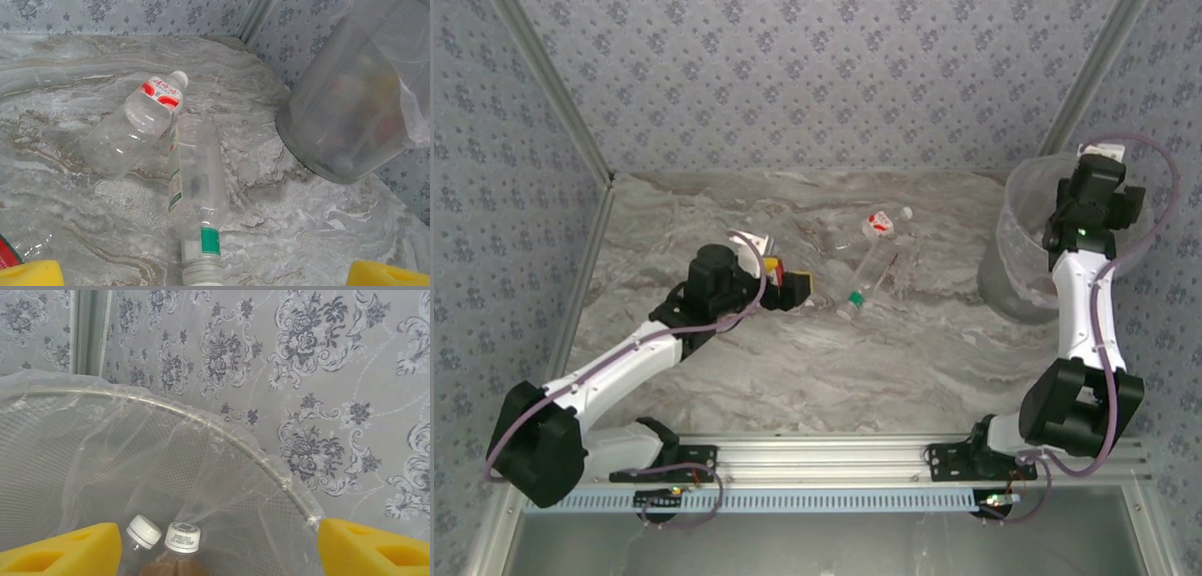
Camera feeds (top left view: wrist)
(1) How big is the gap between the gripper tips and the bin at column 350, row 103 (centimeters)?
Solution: 44cm
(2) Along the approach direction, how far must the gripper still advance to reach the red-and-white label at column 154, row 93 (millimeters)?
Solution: 315mm
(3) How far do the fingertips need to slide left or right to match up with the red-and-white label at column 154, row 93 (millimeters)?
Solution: 65mm to the left
